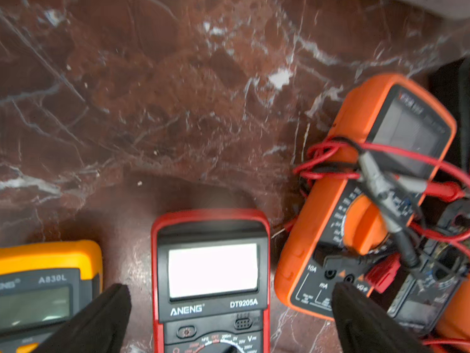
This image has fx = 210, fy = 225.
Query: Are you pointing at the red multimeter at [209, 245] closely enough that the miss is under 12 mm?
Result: no
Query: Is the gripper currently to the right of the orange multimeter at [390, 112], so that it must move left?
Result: no
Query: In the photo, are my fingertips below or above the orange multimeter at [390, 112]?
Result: below
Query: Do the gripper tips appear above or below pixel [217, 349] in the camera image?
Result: above
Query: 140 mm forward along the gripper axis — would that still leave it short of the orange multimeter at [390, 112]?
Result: no
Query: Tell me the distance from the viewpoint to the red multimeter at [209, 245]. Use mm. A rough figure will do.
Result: 145 mm
